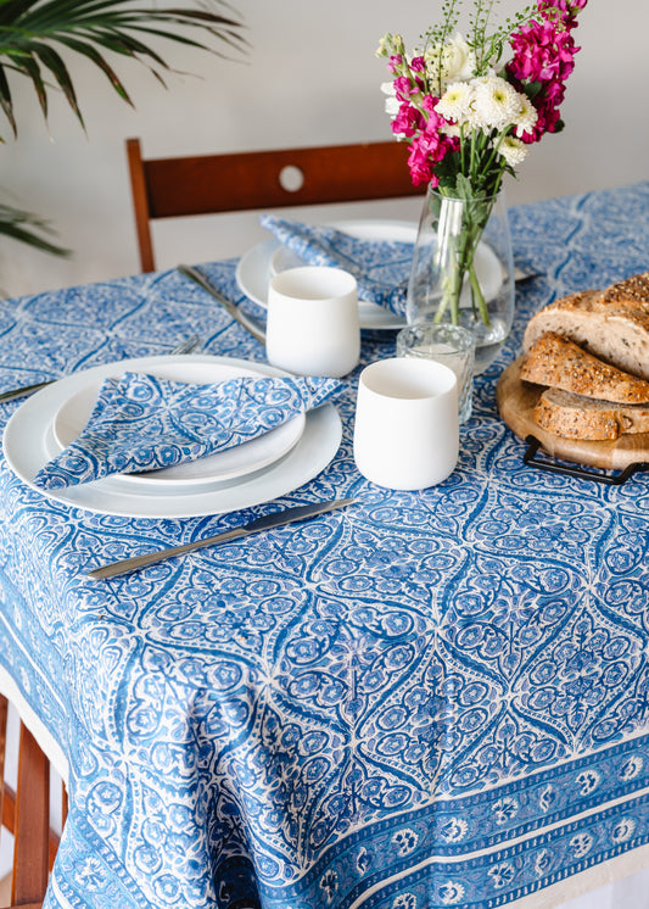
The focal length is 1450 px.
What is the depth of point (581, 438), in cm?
120.6
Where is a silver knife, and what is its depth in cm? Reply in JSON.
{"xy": [222, 537], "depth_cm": 110.5}
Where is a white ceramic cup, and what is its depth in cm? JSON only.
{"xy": [407, 423], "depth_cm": 112.3}
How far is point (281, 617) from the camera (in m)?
1.037
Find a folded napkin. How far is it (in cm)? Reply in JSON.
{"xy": [178, 422], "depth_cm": 122.9}
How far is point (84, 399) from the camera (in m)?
1.257
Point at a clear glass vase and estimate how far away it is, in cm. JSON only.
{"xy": [463, 271], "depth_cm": 129.3}
